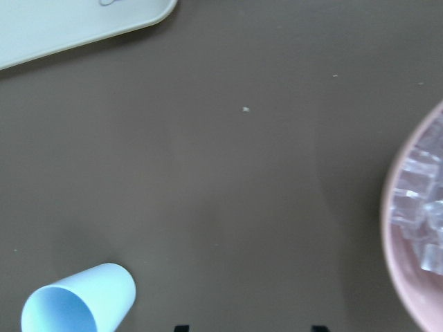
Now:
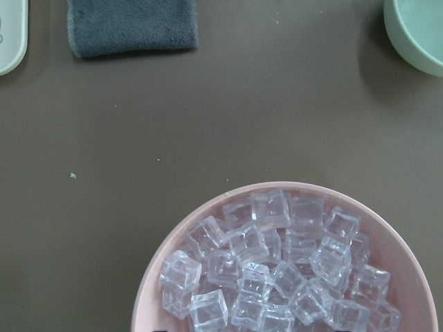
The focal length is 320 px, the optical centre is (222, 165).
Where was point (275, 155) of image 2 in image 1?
out of view
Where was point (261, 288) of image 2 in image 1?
out of view
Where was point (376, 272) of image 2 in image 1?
out of view
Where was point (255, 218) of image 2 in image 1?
out of view
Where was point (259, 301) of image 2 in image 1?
out of view
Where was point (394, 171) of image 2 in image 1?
out of view
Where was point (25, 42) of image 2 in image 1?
out of view
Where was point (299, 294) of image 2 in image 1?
out of view
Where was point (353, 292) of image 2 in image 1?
out of view
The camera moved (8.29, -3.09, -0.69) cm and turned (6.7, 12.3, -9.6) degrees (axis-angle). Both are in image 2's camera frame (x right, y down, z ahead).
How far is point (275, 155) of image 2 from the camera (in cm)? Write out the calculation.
Same point in image 1: out of view, so can't triangulate
Depth by eye ≈ 31.5 cm
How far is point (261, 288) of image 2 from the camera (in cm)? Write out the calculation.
Same point in image 1: out of view, so can't triangulate
Depth by eye ≈ 24.4 cm
